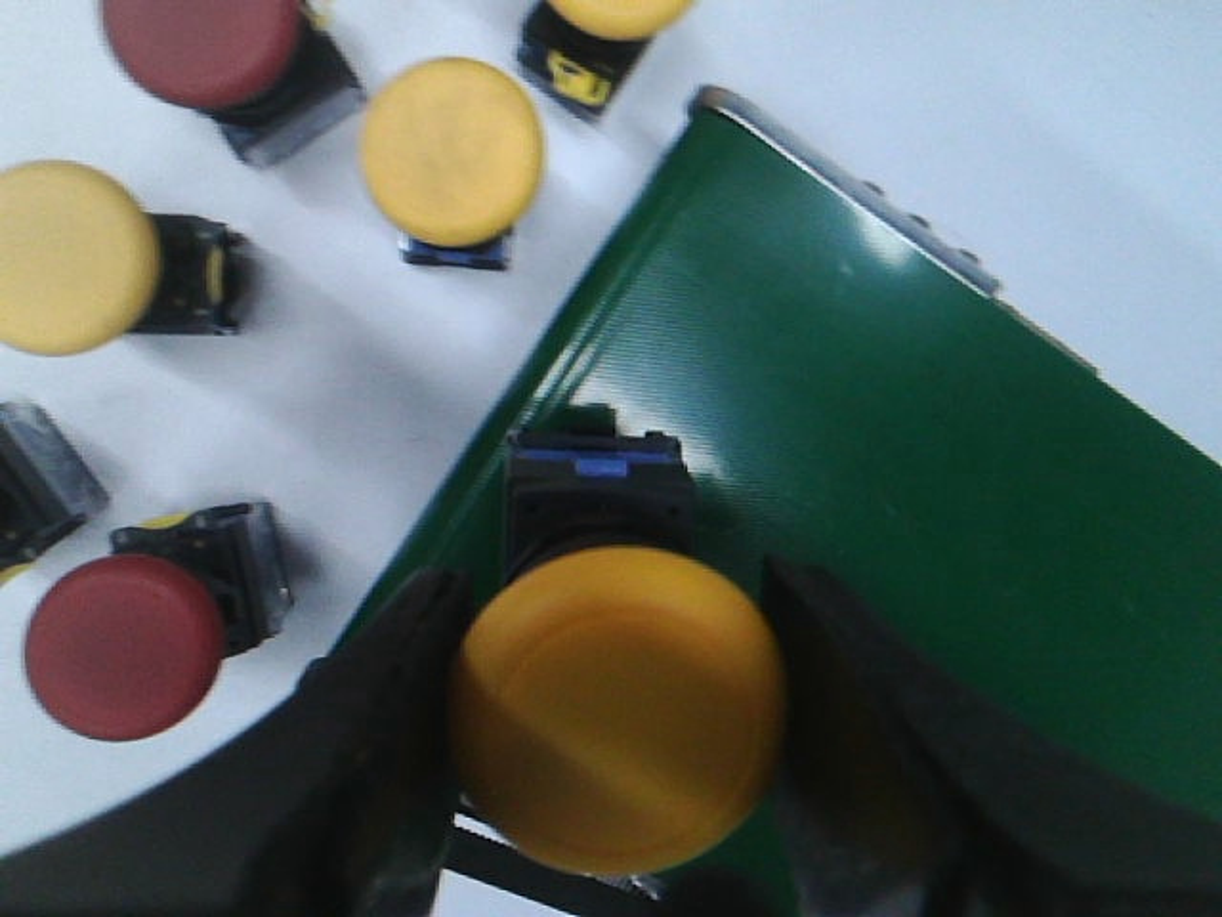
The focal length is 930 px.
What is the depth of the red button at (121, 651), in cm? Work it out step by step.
Real span ≈ 3.8 cm
Edges: (82, 731), (167, 561)
Span in pixels = √((167 − 82)² + (731 − 561)²) = 190 px
Distance from the camera = focal length × real span / span in pixels = 930 × 3.8 / 190 = 18.6 cm
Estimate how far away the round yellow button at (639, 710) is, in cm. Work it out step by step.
Real span ≈ 3.7 cm
Edges: (451, 710), (783, 710)
Span in pixels = 783 − 451 = 332 px
Distance from the camera = focal length × real span / span in pixels = 930 × 3.7 / 332 = 10.4 cm
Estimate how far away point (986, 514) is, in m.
0.214
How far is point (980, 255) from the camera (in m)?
0.285
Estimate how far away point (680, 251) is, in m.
0.203
